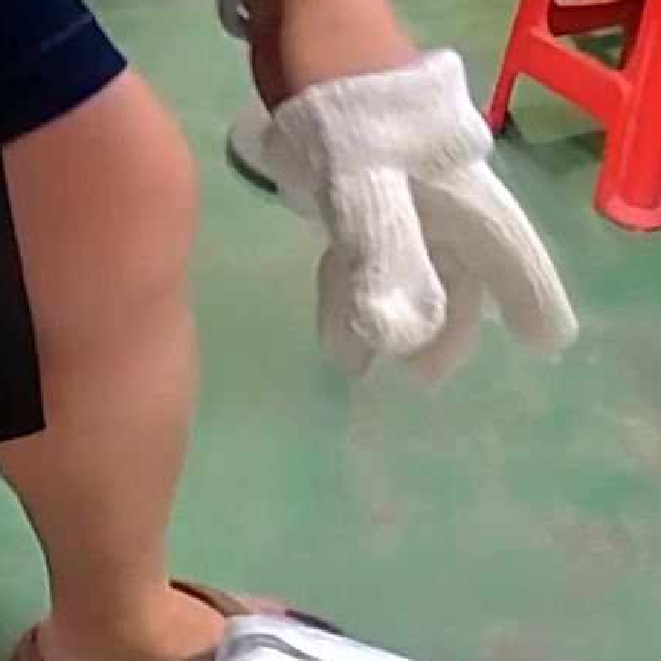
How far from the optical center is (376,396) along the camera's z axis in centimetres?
113.9

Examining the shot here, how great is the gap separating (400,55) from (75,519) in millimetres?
392

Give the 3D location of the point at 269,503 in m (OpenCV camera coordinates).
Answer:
(-0.057, 0.164, 1.006)

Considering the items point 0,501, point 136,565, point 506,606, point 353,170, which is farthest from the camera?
point 0,501

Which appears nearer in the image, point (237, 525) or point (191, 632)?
point (191, 632)

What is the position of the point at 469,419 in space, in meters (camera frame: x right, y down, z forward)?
(0.149, 0.095, 1.124)

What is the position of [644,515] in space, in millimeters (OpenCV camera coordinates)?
(304, 178, 1006)

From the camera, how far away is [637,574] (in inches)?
37.18

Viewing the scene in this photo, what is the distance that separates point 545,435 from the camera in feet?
3.631

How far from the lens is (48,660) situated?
759 millimetres

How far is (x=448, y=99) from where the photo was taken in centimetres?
34.8

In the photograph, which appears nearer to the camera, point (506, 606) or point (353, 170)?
point (353, 170)

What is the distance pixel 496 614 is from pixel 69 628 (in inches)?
14.49

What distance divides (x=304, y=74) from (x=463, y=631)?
649 millimetres

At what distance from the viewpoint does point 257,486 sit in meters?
1.030

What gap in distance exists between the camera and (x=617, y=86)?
1427 mm

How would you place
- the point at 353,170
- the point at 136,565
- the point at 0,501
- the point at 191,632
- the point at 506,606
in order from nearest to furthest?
the point at 353,170, the point at 136,565, the point at 191,632, the point at 506,606, the point at 0,501

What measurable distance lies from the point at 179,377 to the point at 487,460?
543 mm

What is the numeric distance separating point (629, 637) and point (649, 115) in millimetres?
765

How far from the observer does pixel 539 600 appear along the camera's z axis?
914mm

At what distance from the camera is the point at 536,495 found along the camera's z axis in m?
1.036

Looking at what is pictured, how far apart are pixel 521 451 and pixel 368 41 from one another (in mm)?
797

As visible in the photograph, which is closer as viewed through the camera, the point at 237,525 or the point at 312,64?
the point at 312,64
